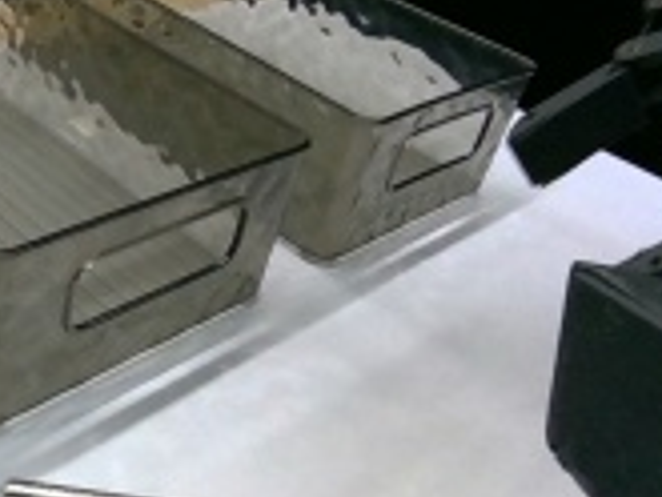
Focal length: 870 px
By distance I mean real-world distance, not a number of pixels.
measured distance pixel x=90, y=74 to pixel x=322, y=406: 19.4 centimeters
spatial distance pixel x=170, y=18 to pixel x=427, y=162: 14.2 centimeters
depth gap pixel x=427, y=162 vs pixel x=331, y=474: 12.7 centimeters
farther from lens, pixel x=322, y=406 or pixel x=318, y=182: pixel x=318, y=182
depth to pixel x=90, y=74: 40.2 centimeters
